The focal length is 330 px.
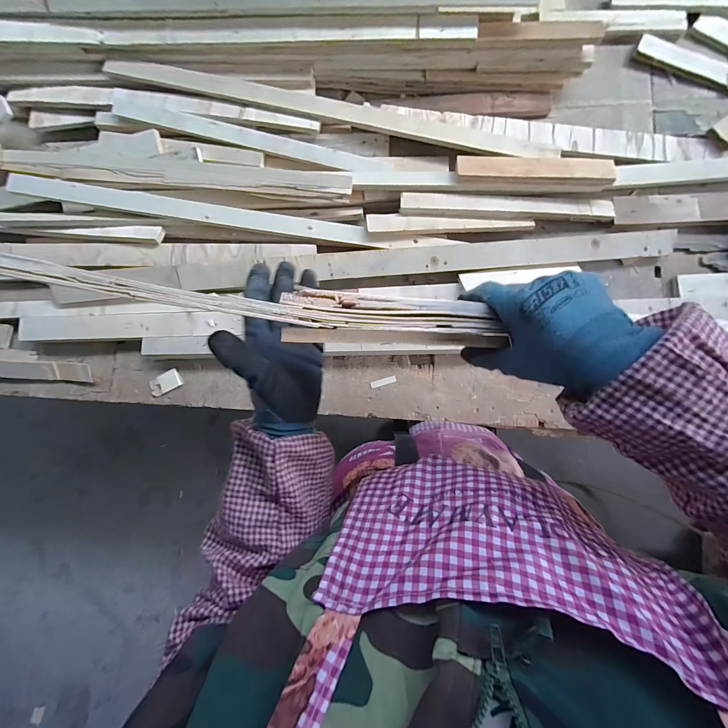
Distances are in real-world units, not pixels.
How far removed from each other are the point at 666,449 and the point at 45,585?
1816 millimetres

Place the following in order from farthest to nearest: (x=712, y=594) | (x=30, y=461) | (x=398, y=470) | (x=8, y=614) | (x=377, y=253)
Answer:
(x=30, y=461) → (x=8, y=614) → (x=377, y=253) → (x=398, y=470) → (x=712, y=594)

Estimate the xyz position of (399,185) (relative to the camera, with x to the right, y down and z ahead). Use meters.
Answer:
(0.072, -0.358, 0.655)

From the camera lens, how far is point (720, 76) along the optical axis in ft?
2.165

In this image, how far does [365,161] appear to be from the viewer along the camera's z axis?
67.4 cm

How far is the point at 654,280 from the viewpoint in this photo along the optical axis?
0.646 meters

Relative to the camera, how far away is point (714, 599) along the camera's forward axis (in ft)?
0.640

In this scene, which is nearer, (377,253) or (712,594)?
(712,594)

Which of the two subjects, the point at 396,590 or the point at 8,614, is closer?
the point at 396,590

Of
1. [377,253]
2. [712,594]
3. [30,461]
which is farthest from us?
[30,461]

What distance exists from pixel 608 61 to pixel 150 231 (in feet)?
3.356

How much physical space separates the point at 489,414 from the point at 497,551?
45.1 cm

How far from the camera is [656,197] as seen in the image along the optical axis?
25.16 inches

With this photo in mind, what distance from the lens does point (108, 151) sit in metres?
0.700

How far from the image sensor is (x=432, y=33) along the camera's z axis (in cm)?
62.7

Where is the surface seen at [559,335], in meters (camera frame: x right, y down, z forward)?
(0.137, -0.020, 0.230)

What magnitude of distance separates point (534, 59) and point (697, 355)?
2.489 feet

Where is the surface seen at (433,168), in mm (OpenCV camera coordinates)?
(143, -405, 677)

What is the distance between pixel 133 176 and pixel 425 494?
2.716 ft

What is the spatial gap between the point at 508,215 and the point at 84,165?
2.910ft

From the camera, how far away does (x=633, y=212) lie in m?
0.647

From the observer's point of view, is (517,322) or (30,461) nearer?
(517,322)

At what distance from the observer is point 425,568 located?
0.702 ft
